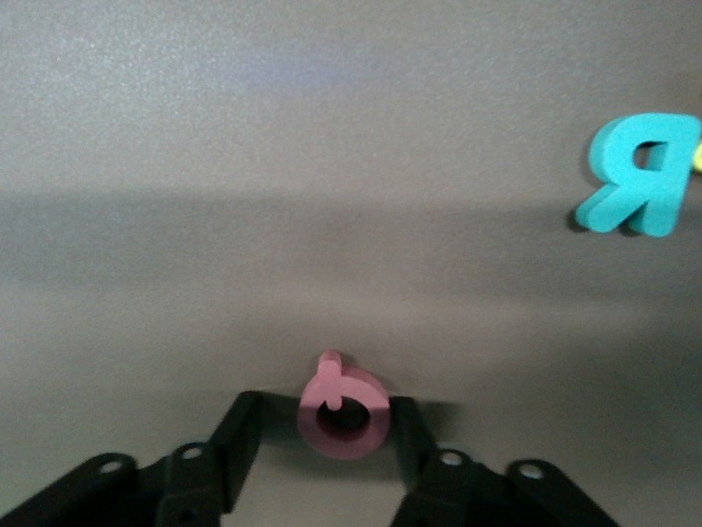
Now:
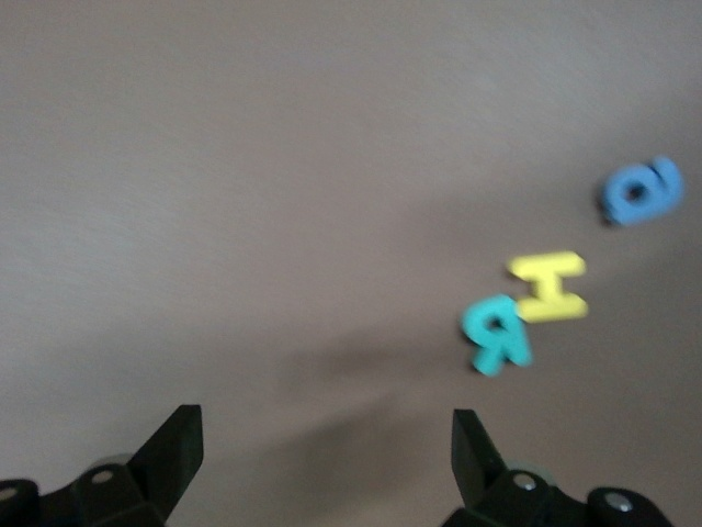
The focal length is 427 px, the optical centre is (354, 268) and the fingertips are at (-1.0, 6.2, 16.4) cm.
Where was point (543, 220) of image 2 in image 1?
out of view
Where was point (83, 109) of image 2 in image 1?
out of view
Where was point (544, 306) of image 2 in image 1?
out of view
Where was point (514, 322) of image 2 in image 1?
[683, 164]
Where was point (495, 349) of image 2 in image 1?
[630, 193]
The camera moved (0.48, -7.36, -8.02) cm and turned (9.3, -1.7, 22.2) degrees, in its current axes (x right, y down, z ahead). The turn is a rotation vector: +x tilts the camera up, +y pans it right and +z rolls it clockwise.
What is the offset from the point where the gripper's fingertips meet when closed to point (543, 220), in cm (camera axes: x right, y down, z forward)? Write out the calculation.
Match in image 1: out of view, so can't triangulate
Estimated depth ≈ 20.3 cm
Right of the camera = (x - centre x) · depth / focal length = (543 - 354) · 20.3 / 427 = 9.0 cm
Down from the camera = (y - centre y) · depth / focal length = (220 - 268) · 20.3 / 427 = -2.3 cm
Offset = (right, down, depth) - fingertips = (9.0, -2.3, 20.3) - (-1.0, 6.2, 16.4) = (10.0, -8.5, 3.9) cm
Would the fingertips close on that exact spot? no
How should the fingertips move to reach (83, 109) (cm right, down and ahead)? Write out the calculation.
Match in image 1: out of view, so can't triangulate
Estimated depth ≈ 19.8 cm
Right of the camera ≈ -12.7 cm
Down from the camera ≈ -7.5 cm
Offset = (right, down, depth) - fingertips = (-12.7, -7.5, 19.8) - (-1.0, 6.2, 16.4) = (-11.7, -13.7, 3.4) cm
Would the fingertips close on that exact spot? no
